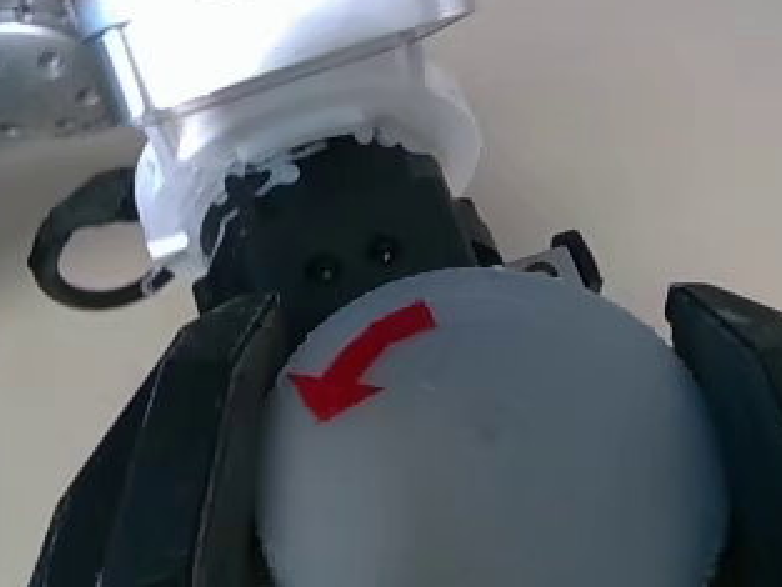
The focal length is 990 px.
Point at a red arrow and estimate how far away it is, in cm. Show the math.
Pixel: (328, 393)
Edges: (302, 401), (432, 322)
Size in the image = √((432 - 302)² + (401 - 322)²) = 152 px
Real size ≈ 1.8 cm
Distance from the camera = focal length · real size / size in the image = 990 · 1.8 / 152 = 11.7 cm
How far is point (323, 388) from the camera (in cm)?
10.9
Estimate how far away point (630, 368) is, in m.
0.109
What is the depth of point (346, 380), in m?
0.109
